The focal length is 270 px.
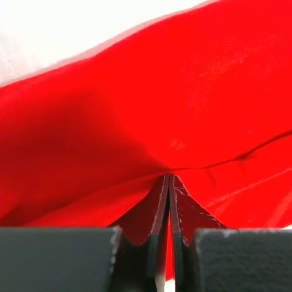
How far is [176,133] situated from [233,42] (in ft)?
0.20

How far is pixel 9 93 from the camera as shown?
0.400ft

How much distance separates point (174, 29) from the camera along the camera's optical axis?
0.434 ft

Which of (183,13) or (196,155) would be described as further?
(196,155)

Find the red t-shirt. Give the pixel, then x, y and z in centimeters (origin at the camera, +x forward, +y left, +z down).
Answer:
(224, 97), at (15.6, -4.7, -2.8)

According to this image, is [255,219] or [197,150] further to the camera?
[255,219]

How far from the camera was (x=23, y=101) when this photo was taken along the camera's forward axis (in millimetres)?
124

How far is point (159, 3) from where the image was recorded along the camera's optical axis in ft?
0.40

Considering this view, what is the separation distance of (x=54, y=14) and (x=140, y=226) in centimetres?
9.3

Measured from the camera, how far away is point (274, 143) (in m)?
0.18

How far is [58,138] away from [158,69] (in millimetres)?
61

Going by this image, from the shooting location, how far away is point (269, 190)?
0.632 ft

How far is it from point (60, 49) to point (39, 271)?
4.25 inches

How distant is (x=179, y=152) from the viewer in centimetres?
16.2

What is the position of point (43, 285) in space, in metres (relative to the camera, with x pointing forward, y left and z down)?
(0.031, 0.011, 0.015)

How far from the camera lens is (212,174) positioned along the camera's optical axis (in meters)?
0.17

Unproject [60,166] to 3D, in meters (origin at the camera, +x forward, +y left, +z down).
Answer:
(0.142, 0.043, 0.011)

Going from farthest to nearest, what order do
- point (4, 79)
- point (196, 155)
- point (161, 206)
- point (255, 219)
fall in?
point (255, 219) > point (196, 155) > point (4, 79) > point (161, 206)
